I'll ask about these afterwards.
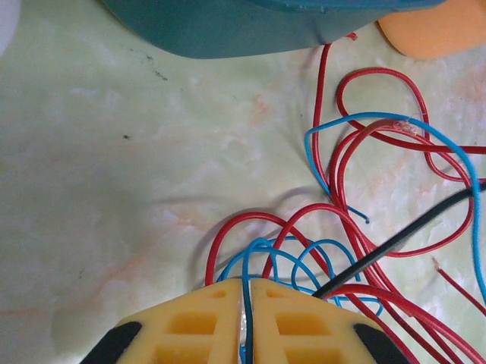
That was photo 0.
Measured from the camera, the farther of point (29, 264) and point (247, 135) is point (247, 135).
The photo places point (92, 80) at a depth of 111 millimeters.
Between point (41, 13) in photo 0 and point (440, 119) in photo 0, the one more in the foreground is point (41, 13) in photo 0.
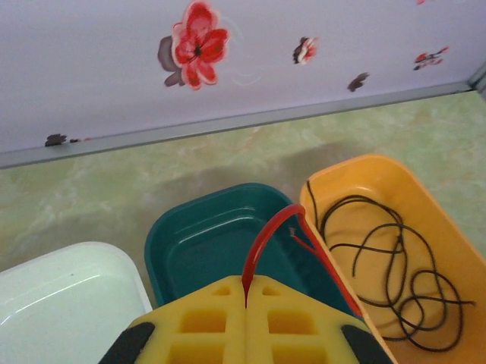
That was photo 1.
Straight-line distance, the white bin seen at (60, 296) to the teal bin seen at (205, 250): 155 millimeters.
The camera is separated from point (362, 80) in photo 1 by 516 millimeters.
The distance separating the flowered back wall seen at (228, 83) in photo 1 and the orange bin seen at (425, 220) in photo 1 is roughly 317 millimeters.
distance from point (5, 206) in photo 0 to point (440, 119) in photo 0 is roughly 277 millimeters
